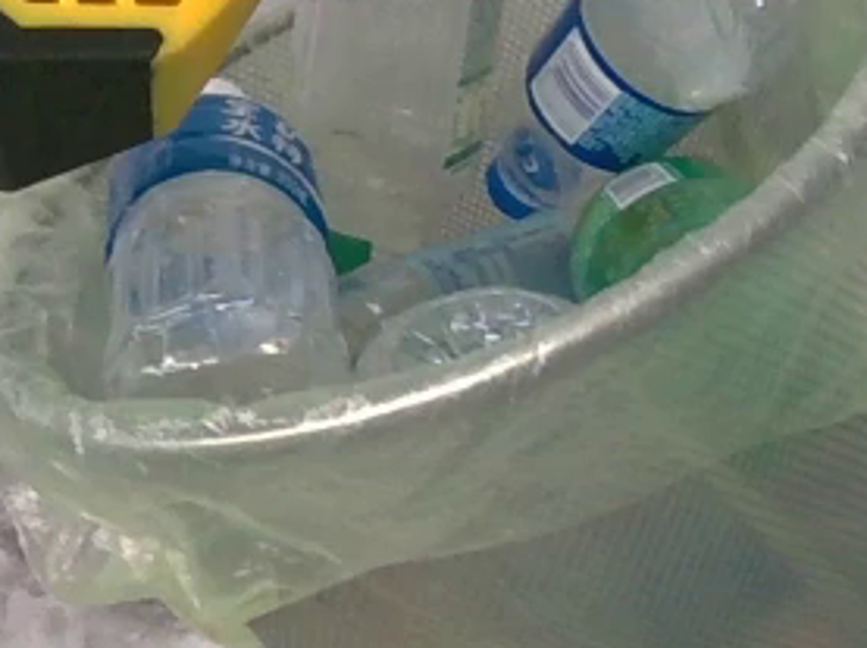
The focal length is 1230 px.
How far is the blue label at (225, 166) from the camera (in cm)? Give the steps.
Physical size ~ 5.8 cm
Endpoints: (112, 175), (312, 160)
Size in the image = sqrt((312 - 112)**2 + (175 - 160)**2) = 201 px
Distance from the camera = focal length * physical size / size in the image = 1230 * 5.8 / 201 = 35.5 cm
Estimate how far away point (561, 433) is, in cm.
23.1
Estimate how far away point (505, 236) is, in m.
0.40
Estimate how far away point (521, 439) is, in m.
0.23
